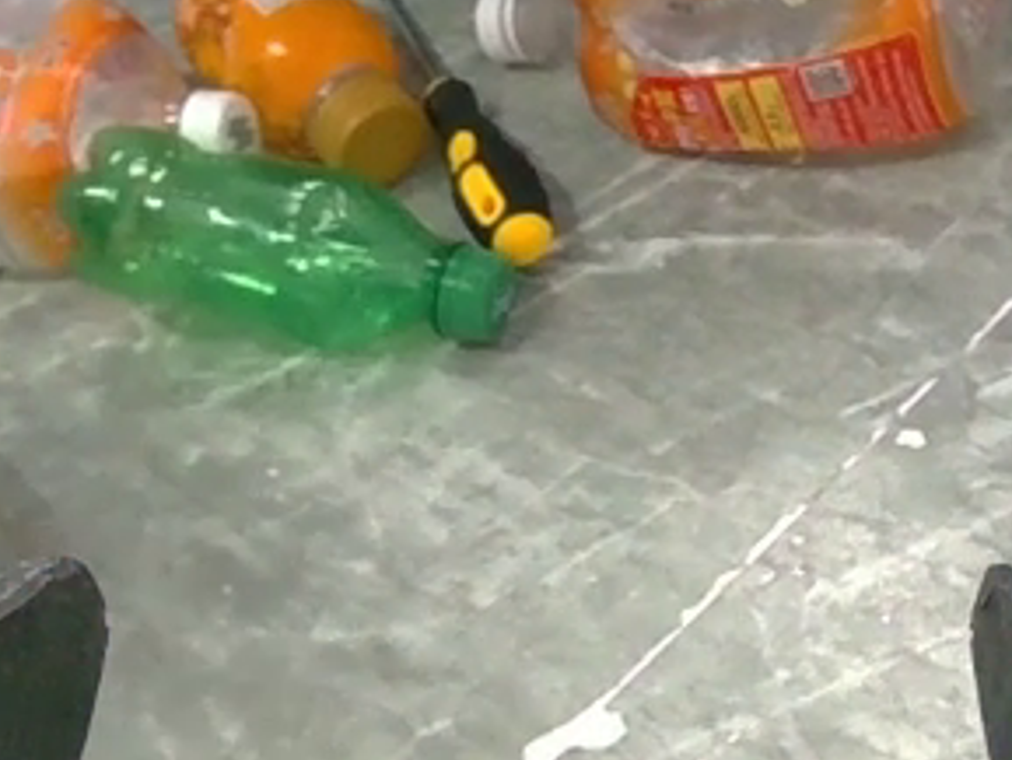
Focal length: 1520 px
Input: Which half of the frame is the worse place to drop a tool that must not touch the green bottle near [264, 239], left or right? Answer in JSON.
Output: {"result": "left"}
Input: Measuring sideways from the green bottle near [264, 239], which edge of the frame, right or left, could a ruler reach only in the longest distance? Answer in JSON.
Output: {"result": "right"}
